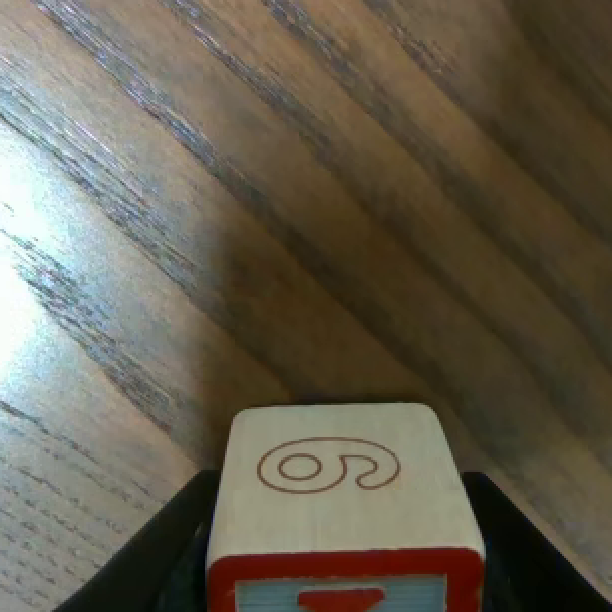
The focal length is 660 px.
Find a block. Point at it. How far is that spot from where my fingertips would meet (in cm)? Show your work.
Where the fingertips would meet: at (328, 504), depth: about 9.5 cm
Block: at (346, 542), depth: about 7.0 cm
Forward = object depth - fingertip depth = 7.0 - 9.5 = -2.5 cm
Right of the fingertips: about 0.2 cm
Down from the fingertips: about -0.5 cm
Total distance = sqrt(forward^2 + right^2 + down^2) = sqrt((-2.5)^2 + 0.2^2 + (-0.5)^2) = 2.6 cm
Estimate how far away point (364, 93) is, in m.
0.08
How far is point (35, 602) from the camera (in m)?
0.10
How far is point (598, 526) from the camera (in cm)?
11.2
